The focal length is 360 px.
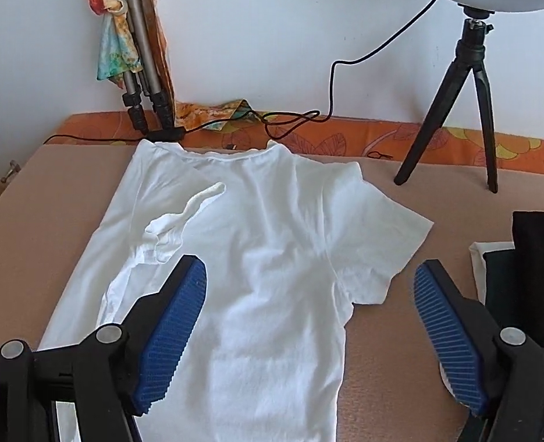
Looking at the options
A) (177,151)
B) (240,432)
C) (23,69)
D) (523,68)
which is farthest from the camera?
(23,69)

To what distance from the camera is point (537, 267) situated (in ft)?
0.76

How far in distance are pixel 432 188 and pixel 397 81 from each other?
15.8 cm

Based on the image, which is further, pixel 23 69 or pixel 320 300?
pixel 23 69

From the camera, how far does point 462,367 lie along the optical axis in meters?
0.07

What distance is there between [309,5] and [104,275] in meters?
0.41

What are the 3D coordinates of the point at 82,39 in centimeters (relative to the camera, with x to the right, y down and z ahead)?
(-34.6, -30.2, 51.1)

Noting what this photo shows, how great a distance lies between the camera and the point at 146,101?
0.55 m

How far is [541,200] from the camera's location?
0.36m

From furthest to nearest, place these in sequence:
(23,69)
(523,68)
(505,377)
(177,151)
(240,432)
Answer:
(23,69) → (177,151) → (523,68) → (240,432) → (505,377)

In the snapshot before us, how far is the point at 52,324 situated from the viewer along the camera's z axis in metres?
0.35

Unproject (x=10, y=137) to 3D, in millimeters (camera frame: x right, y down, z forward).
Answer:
(-787, -211, 840)

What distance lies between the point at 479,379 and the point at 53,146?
0.73 m

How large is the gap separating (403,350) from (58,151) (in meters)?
0.64

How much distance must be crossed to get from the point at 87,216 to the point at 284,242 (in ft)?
0.94

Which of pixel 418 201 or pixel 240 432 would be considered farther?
pixel 418 201

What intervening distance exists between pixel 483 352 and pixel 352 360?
24.6 cm

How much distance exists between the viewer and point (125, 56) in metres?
0.43

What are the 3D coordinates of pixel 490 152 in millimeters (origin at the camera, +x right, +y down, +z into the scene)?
(253, -73, 355)

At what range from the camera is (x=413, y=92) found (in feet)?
1.46

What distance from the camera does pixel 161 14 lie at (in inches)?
17.40

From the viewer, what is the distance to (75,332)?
1.118 ft

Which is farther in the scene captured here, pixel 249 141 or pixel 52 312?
pixel 249 141
